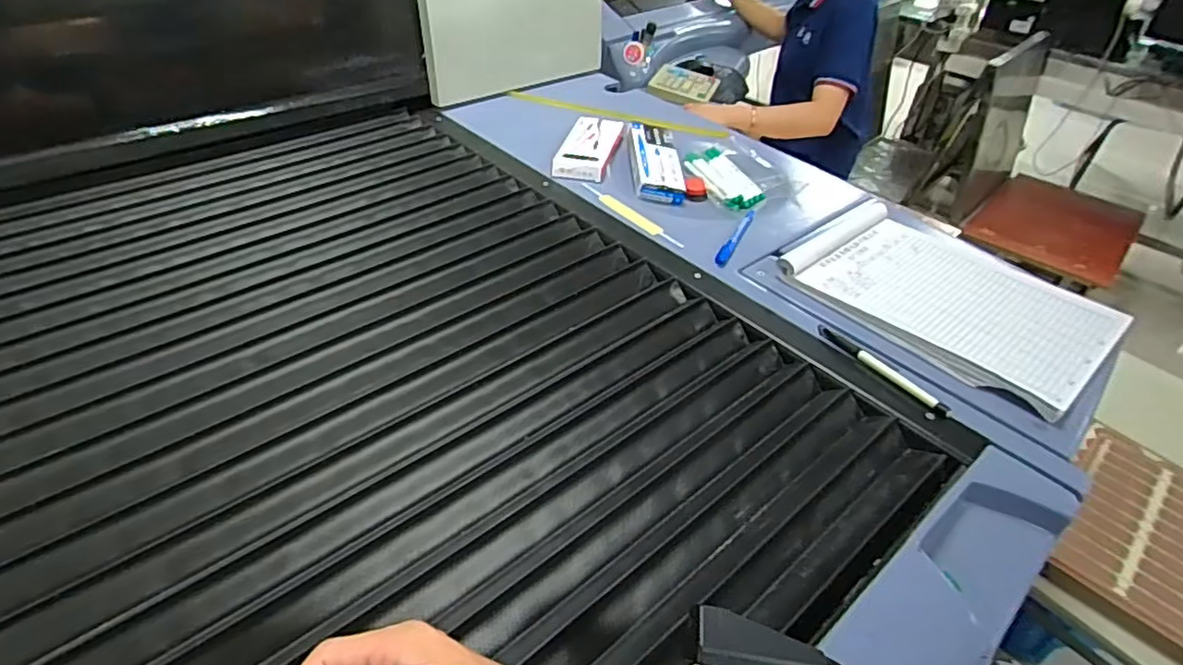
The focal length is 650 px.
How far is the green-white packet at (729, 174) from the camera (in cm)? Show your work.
Edges: (694, 153), (752, 208)
Actual span ~ 11.8 cm
Span in pixels = sqrt((752 - 694)**2 + (208 - 153)**2) = 80 px
Distance from the camera = focal length * actual span / span in pixels = 650 * 11.8 / 80 = 95.9 cm
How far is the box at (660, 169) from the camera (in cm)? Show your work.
Edges: (654, 127), (663, 204)
Actual span ~ 11.6 cm
Span in pixels = sqrt((663 - 654)**2 + (204 - 127)**2) = 78 px
Distance from the camera = focal length * actual span / span in pixels = 650 * 11.6 / 78 = 96.7 cm
